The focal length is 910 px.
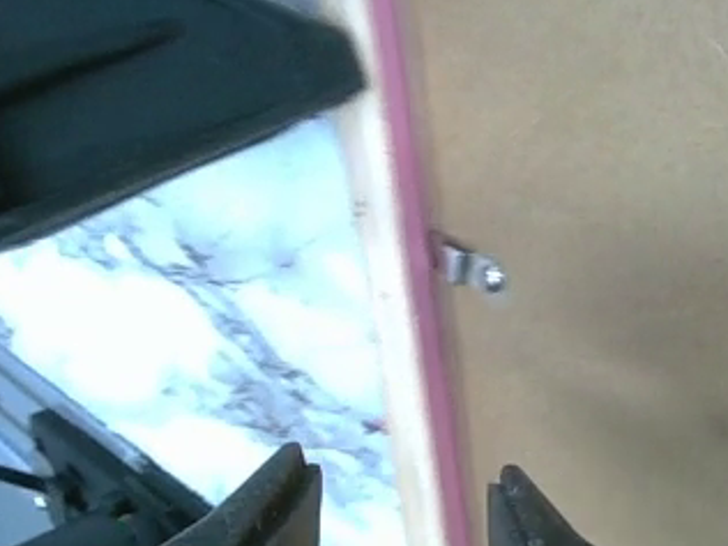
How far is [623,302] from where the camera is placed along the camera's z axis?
164 millimetres

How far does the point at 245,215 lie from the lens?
0.268 m

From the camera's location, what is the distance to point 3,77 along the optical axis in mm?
167

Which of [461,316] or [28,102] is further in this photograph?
[461,316]

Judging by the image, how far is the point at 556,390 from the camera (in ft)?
0.594

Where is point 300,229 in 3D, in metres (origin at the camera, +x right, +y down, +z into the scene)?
(-0.017, -0.011, 0.250)

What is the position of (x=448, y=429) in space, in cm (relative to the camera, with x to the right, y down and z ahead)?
(1.9, 3.6, 20.4)

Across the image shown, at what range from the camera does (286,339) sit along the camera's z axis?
26.9 centimetres

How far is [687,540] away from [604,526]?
1.9 centimetres

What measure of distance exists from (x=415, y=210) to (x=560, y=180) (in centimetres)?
3.6

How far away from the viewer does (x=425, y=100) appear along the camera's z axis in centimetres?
18.9

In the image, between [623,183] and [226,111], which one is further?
[226,111]

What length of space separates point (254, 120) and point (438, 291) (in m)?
0.053

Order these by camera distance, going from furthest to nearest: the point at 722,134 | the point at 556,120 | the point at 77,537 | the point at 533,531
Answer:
the point at 77,537 > the point at 556,120 > the point at 722,134 > the point at 533,531

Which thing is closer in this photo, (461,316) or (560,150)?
(560,150)

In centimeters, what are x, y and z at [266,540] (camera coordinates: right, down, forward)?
(-1.3, 3.5, 11.7)

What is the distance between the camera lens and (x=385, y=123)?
18.8cm

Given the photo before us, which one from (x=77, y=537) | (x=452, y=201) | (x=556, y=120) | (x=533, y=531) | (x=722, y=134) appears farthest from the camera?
(x=77, y=537)

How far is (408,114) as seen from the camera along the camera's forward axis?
19.0 centimetres

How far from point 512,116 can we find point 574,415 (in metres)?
0.060

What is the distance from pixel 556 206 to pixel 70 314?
10.56 inches

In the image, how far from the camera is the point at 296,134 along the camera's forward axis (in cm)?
24.0

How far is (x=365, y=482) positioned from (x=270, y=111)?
122 mm
